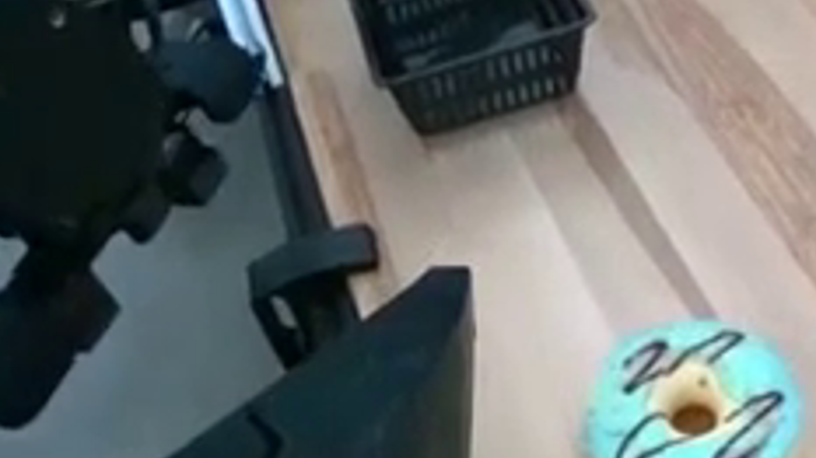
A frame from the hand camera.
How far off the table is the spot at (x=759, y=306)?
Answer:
roughly 0 mm
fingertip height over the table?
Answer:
roughly 309 mm
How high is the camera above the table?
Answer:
roughly 398 mm
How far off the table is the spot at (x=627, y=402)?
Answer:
roughly 30 mm
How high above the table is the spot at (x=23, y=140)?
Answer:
roughly 222 mm
